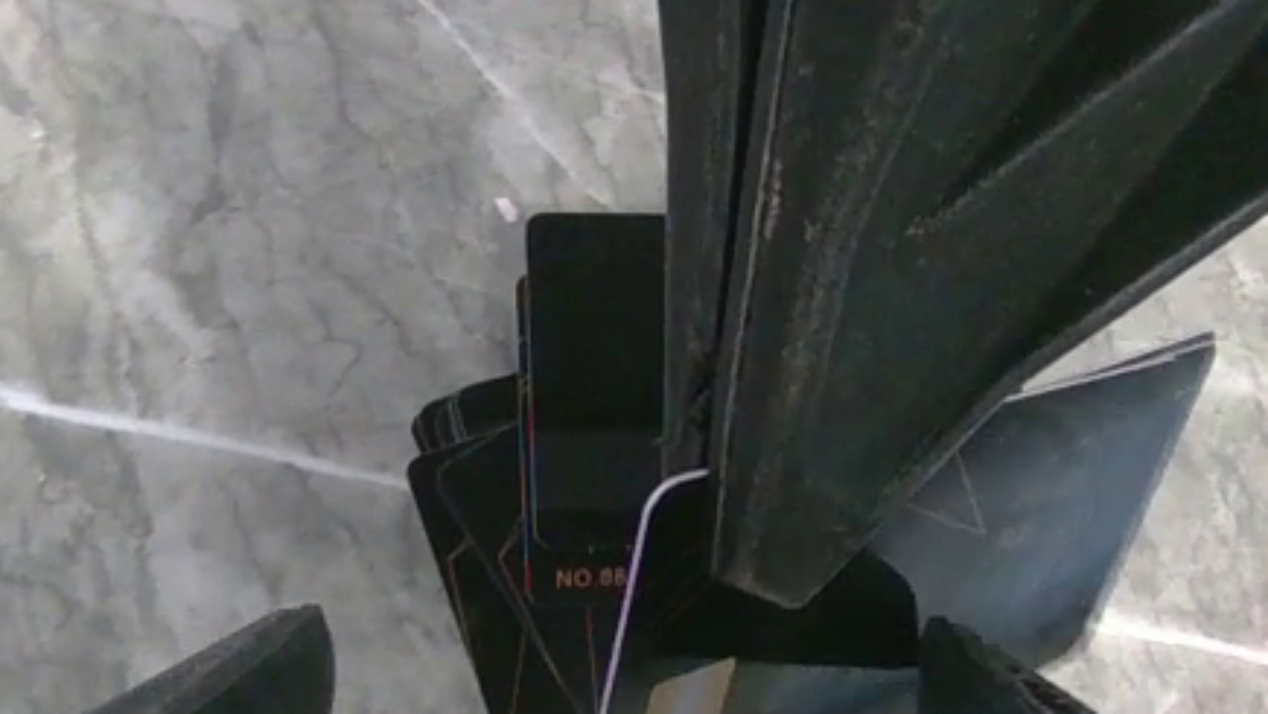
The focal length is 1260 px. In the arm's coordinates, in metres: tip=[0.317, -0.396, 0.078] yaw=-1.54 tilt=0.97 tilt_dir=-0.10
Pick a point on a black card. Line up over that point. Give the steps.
Black card: at (753, 692)
Going straight down, the gripper lands at: (618, 650)
Offset right in the image ≈ 0.011 m
Offset up in the image ≈ -0.003 m
Image right, in the arm's axes = (cos(yaw), sin(yaw)) = (cos(-1.54), sin(-1.54)) = (0.031, -1.000)
Image up, in the arm's axes = (-sin(yaw), cos(yaw)) = (1.000, 0.031)
Move = offset right * image right + offset up * image up = 0.011 * (0.031, -1.000) + (-0.003) * (1.000, 0.031) = (-0.003, -0.011) m
Target = tip + move = (0.317, -0.396) + (-0.003, -0.011) = (0.314, -0.407) m
Distance to move = sqrt((-0.003)^2 + (-0.011)^2) = 0.011 m
Already lined up (within 0.02 m)? 0.011 < 0.02, so yes
